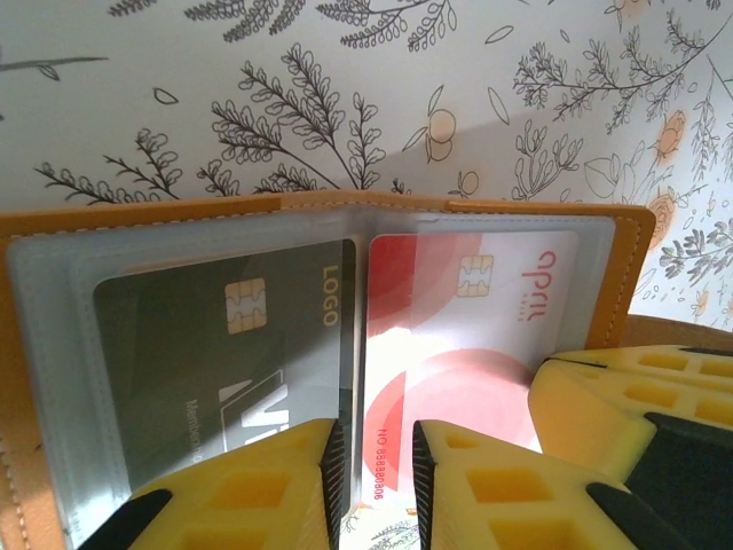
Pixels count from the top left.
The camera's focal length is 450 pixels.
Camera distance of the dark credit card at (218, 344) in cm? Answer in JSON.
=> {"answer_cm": 8.9}
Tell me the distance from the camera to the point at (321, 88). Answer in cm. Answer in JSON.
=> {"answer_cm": 9.8}
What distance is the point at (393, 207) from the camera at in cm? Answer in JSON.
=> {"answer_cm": 10.4}
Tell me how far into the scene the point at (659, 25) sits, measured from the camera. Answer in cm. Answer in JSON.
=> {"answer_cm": 15.8}
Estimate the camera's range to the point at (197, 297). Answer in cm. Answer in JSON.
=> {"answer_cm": 8.4}
